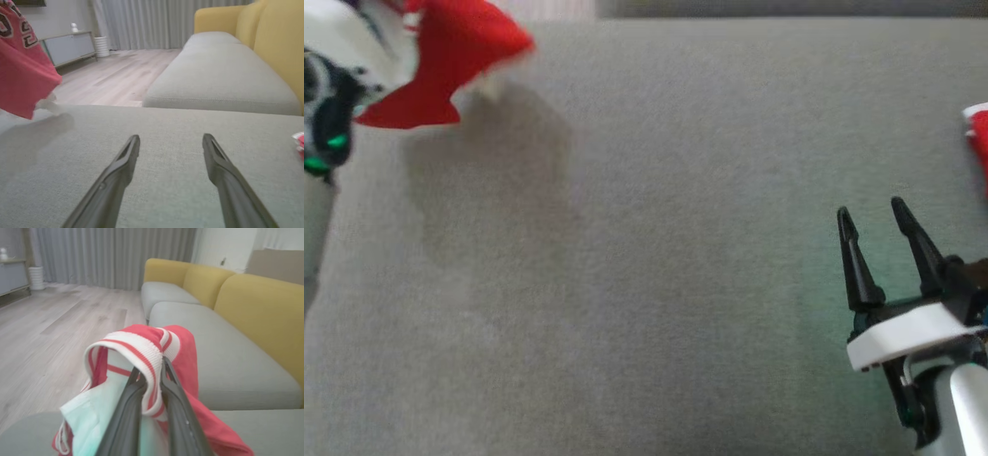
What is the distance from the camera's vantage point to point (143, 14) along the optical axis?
3.436 metres

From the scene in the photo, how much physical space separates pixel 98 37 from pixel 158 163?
11.254 ft

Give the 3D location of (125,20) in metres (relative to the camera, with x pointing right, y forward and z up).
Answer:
(-0.569, 3.632, 2.033)

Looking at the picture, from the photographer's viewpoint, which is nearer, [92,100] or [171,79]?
[171,79]

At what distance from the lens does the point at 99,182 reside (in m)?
0.070

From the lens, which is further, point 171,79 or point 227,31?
point 227,31

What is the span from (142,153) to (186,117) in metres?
0.146

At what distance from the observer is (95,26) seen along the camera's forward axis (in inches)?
130.50

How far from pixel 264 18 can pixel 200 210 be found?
4.546 feet

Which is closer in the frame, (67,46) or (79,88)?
(79,88)

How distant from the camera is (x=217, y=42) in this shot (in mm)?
1366

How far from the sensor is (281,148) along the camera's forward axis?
228mm

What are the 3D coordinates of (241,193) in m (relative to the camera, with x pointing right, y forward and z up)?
(0.037, 0.058, -0.033)

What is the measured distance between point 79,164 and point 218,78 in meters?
0.546

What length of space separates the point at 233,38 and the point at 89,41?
2.333 meters

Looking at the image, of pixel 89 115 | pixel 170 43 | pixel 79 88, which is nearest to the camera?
pixel 89 115

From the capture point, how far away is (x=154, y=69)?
7.098 feet

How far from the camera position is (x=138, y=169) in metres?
0.228

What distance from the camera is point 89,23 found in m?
3.188

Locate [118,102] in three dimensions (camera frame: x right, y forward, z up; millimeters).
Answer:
(-282, 1398, 100)

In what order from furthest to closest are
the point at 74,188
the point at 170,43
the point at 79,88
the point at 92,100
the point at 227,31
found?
the point at 170,43 → the point at 227,31 → the point at 79,88 → the point at 92,100 → the point at 74,188

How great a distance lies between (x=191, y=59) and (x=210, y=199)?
31.67 inches

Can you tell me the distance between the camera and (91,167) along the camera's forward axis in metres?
0.247
